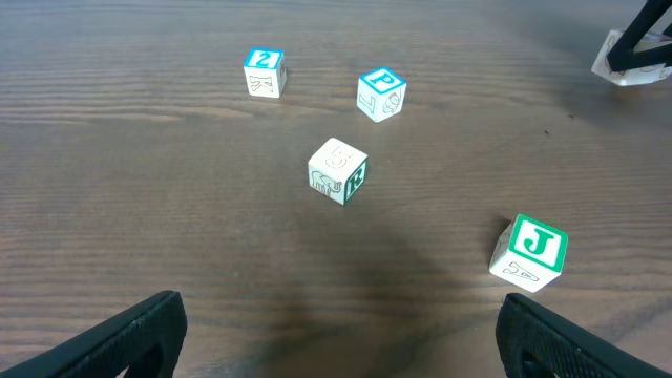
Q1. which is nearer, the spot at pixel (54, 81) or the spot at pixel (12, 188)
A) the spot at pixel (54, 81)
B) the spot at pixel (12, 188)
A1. B)

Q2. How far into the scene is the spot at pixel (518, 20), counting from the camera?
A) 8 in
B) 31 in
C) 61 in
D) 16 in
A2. D)

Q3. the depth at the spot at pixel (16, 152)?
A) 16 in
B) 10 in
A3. B)

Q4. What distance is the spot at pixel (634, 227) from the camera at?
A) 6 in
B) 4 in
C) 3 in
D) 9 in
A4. D)

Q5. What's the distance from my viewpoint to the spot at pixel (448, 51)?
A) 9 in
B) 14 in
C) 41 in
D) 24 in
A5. B)

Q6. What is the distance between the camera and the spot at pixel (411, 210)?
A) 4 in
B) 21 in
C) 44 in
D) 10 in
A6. D)

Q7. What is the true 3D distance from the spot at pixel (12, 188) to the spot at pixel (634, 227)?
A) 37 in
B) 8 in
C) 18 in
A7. C)

